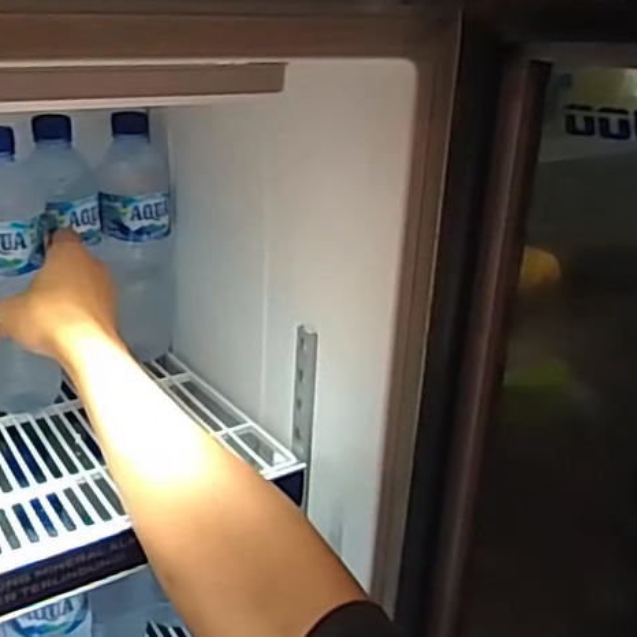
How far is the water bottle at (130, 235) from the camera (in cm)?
70.8
